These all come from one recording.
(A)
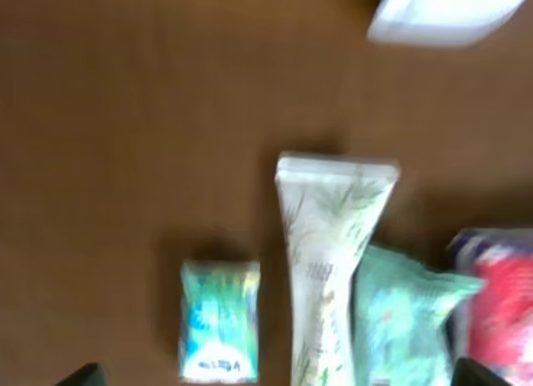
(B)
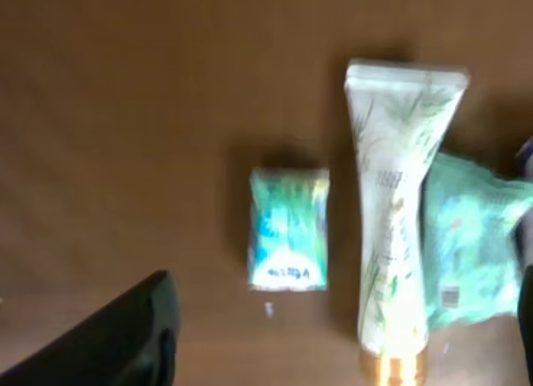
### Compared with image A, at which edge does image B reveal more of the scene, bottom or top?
bottom

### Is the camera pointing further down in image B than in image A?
yes

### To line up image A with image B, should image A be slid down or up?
up

